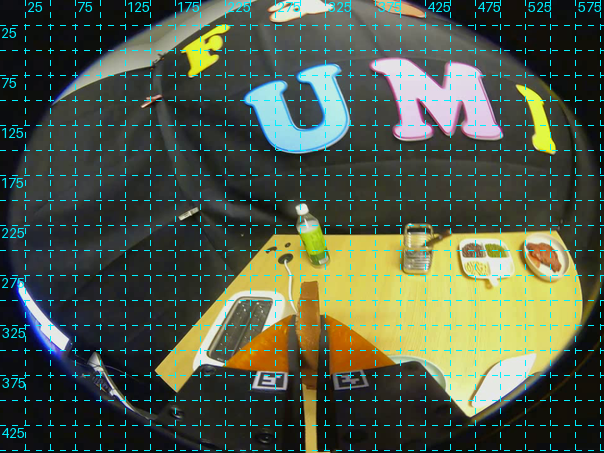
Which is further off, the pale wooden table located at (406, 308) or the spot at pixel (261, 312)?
The pale wooden table located at (406, 308).
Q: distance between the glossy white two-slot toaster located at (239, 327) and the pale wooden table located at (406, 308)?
0.342 m.
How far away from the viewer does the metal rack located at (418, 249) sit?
0.444 m.
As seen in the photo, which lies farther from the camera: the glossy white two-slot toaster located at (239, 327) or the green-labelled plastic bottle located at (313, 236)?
The green-labelled plastic bottle.
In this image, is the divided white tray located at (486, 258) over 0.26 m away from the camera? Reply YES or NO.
YES.
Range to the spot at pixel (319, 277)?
0.563 m.
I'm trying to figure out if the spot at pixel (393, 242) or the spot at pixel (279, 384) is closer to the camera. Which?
The spot at pixel (279, 384).
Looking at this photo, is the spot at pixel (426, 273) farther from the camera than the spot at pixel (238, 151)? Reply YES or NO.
NO.
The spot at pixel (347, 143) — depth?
0.566 m.
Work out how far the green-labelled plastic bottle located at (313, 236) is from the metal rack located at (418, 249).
0.275 m.
